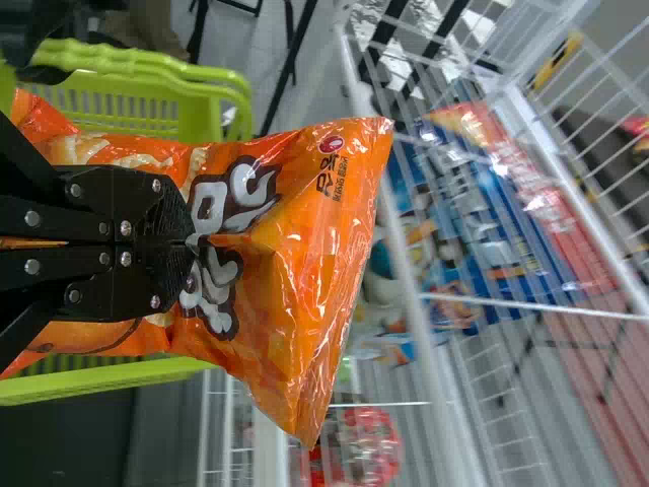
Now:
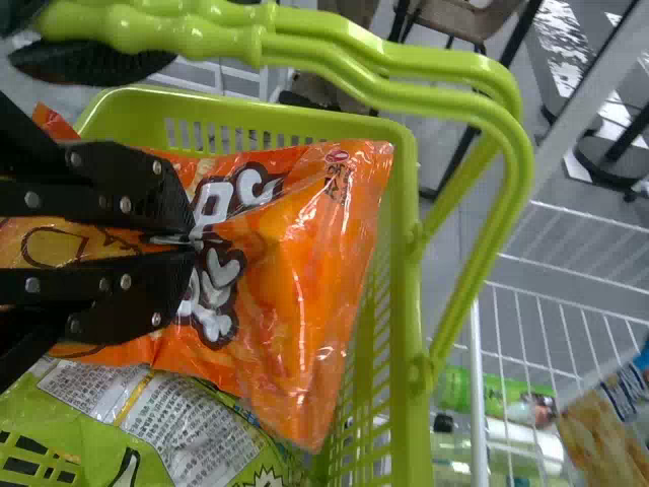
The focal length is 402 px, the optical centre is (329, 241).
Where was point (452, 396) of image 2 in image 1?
hidden
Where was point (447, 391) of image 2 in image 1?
hidden
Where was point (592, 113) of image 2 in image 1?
[316, 85]
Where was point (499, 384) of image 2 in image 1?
hidden
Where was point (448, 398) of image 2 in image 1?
hidden
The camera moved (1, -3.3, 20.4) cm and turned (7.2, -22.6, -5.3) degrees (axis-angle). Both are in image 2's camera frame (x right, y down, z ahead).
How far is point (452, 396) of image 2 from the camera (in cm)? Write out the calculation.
Same point in image 1: hidden, so can't triangulate
Estimated depth ≈ 56.2 cm
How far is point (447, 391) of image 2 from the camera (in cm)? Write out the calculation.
Same point in image 1: hidden, so can't triangulate
Estimated depth ≈ 56.7 cm
